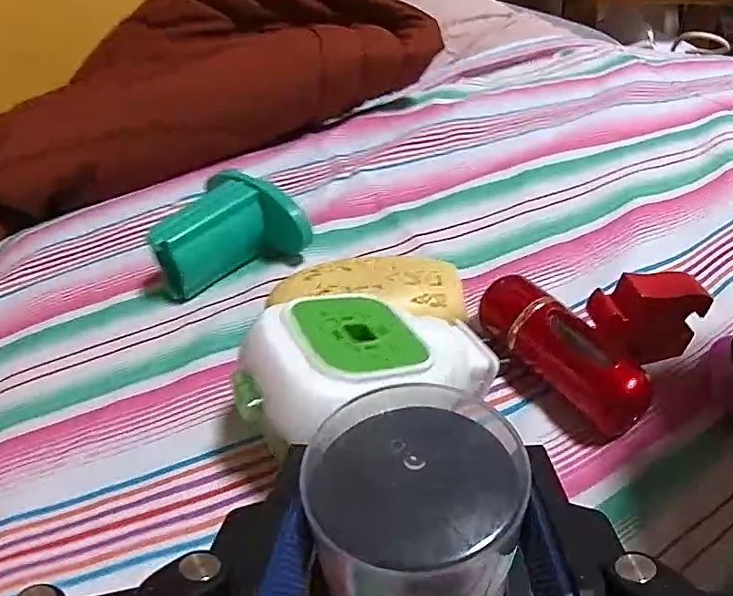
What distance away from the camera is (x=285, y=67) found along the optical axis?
34.3cm

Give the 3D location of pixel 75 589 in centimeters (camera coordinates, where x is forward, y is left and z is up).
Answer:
(14.0, 9.3, -8.9)

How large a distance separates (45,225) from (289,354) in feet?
0.880

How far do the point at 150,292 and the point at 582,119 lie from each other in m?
0.309

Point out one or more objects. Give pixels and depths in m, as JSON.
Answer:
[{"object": "brown blanket", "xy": [165, 95], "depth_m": 0.334}, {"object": "green flanged tube", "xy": [229, 231], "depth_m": 0.246}, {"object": "red bracket", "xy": [647, 303], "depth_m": 0.176}, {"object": "black lid", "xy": [413, 539], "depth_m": 0.090}, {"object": "red cylinder", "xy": [564, 354], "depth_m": 0.176}]

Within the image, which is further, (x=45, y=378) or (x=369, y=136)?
(x=369, y=136)

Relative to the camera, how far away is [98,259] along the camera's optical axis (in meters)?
0.280

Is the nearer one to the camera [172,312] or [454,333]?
[454,333]

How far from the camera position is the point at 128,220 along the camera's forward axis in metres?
0.308

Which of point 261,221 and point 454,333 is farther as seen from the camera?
point 261,221

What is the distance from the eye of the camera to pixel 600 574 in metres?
0.071

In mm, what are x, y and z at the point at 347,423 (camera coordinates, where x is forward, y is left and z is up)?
(108, 4, -25)

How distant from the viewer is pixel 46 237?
12.16 inches

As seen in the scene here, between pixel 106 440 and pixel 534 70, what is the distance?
17.48 inches

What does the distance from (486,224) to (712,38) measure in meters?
0.886

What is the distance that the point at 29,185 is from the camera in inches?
12.76

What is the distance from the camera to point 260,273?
25.7 cm

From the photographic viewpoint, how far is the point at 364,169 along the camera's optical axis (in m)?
0.328
